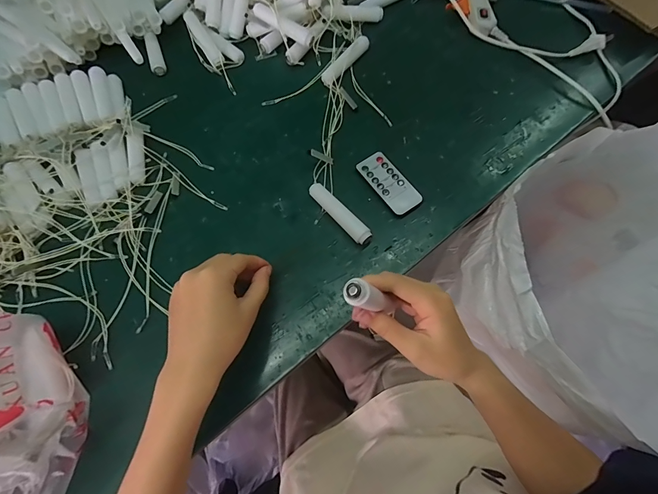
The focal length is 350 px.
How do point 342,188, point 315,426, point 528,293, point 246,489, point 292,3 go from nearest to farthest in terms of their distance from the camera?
point 528,293 < point 342,188 < point 292,3 < point 315,426 < point 246,489

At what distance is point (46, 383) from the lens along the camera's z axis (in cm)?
32.8

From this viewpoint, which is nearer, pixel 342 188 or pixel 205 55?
pixel 342 188

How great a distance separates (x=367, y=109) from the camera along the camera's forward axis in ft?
1.515

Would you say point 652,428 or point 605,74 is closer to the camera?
point 652,428

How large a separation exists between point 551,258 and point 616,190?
0.627 feet

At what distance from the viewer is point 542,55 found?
0.476 m

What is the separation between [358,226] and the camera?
0.384 meters

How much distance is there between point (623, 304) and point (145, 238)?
2.136 feet

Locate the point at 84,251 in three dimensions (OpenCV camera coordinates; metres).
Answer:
(-0.274, 0.005, 0.399)

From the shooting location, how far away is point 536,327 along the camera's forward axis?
0.354 meters

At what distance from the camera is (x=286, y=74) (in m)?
0.495

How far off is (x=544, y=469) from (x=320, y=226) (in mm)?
313

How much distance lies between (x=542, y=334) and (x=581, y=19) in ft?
1.581

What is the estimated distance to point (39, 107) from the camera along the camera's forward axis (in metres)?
0.453

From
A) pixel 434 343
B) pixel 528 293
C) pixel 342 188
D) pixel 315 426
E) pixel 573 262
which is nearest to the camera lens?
pixel 434 343

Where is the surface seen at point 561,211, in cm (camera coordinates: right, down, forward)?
(42.6, -6.5, 64.0)

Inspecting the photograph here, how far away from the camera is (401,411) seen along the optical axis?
520mm

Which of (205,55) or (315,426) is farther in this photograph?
(315,426)

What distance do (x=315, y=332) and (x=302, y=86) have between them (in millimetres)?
335

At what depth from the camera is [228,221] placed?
1.337 feet

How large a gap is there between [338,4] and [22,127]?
444 mm

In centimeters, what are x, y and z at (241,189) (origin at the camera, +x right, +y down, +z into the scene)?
(-10.5, -7.0, 42.5)
